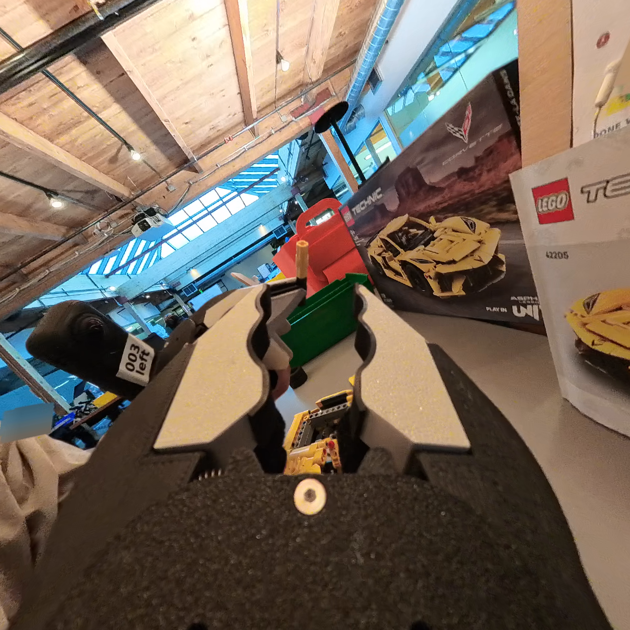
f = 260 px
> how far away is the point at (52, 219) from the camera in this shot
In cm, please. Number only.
419.1
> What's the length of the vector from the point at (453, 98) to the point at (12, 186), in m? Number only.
6.083
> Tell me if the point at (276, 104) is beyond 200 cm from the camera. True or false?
True.
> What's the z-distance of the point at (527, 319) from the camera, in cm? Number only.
32.1
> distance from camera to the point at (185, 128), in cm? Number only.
406.9
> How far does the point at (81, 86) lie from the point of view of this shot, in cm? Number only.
265.7
